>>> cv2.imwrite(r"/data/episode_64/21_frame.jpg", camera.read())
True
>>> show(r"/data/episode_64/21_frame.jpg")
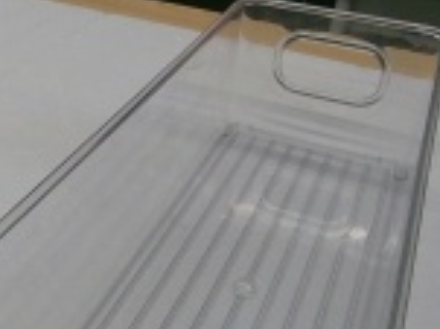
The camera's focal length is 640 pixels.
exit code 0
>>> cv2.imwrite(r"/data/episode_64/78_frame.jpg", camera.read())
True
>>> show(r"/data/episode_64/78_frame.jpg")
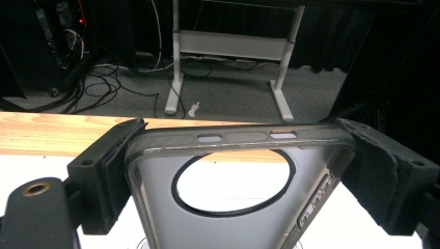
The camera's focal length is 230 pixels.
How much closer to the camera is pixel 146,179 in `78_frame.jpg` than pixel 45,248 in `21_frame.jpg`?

4.2 in.

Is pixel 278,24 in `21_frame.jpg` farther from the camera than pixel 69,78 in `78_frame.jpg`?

No.

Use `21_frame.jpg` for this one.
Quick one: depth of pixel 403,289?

~6.1 in.

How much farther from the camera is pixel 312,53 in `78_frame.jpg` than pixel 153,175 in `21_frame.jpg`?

67.2 in.

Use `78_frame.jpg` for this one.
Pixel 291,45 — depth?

~58.4 in.

